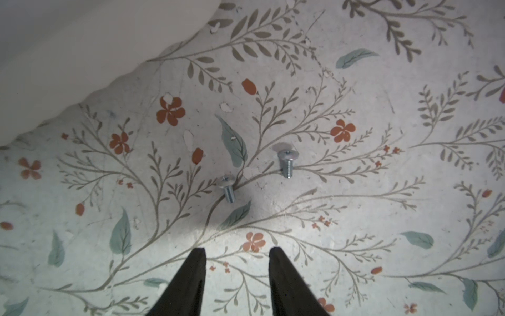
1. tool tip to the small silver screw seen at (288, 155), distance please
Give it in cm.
6.1 cm
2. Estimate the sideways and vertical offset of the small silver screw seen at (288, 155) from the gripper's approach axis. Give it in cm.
right: 2.9 cm, up: 3.9 cm
